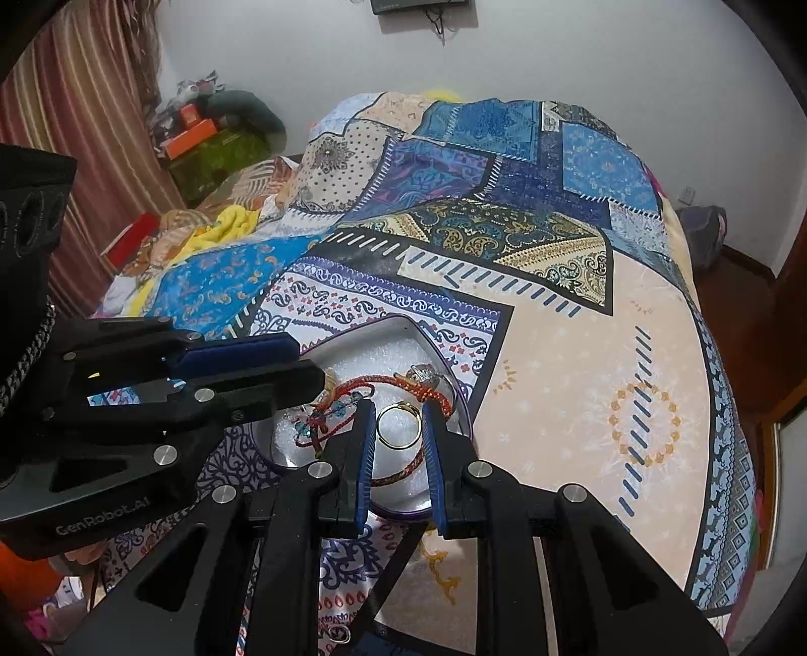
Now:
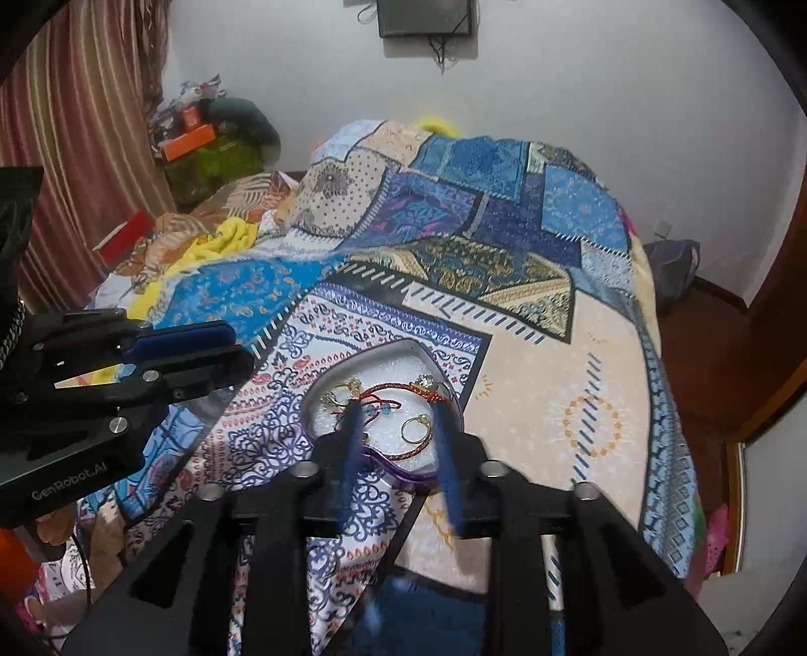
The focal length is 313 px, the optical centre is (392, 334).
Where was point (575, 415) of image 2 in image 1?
[624, 409]
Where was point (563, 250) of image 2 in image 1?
[590, 212]
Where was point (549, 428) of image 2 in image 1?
[590, 428]
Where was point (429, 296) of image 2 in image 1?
[432, 262]
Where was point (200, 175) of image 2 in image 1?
[205, 171]
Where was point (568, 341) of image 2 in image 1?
[609, 312]
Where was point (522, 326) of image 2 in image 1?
[552, 294]
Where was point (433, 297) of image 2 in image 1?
[436, 264]
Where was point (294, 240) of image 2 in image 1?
[292, 220]
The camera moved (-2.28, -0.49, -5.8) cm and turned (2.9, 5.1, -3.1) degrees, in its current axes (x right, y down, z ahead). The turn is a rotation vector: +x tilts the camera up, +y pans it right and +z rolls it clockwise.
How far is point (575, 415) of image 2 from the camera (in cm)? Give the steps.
Same point in image 1: (624, 409)
Lens distortion: too large to triangulate
Depth by eye ≈ 20.9 cm
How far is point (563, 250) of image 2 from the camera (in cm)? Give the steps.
Same point in image 1: (590, 212)
Lens distortion: too large to triangulate
Depth by eye ≈ 48.4 cm
